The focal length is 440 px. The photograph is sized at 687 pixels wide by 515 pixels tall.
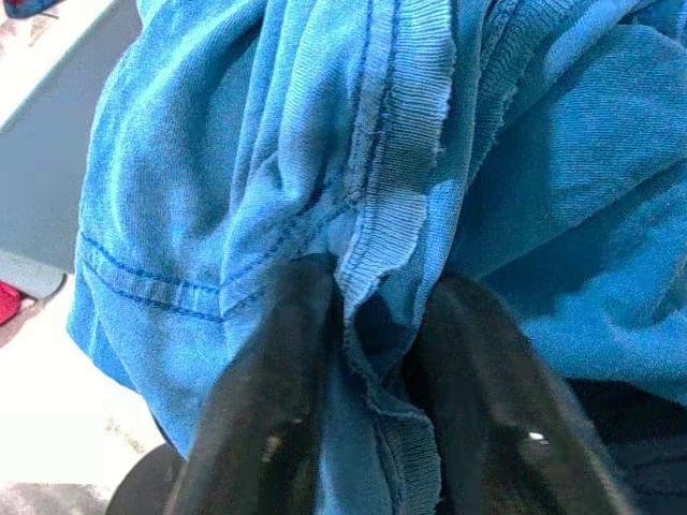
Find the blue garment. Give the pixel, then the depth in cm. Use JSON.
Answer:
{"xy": [429, 140], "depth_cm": 7.9}

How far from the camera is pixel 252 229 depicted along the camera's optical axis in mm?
97

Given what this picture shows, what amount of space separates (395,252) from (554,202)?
36mm

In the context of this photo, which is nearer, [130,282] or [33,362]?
[130,282]

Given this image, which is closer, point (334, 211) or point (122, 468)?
point (334, 211)

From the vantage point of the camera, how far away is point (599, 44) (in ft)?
0.27

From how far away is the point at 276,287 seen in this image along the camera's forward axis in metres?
0.09

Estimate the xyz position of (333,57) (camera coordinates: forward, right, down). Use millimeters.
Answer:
(81, -3, -38)

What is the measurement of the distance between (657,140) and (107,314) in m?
0.13

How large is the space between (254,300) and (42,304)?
1010mm

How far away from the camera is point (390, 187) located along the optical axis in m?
0.08

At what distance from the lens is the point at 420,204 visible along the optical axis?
3.28 inches

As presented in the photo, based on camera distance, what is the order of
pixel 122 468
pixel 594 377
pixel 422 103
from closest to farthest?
pixel 422 103 < pixel 594 377 < pixel 122 468

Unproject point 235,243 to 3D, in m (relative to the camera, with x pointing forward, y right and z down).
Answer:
(0.098, -0.025, -0.003)

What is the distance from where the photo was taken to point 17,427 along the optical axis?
2.641ft

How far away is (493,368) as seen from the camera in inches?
2.47

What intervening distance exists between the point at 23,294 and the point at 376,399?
104.8 cm

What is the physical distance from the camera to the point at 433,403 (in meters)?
0.08
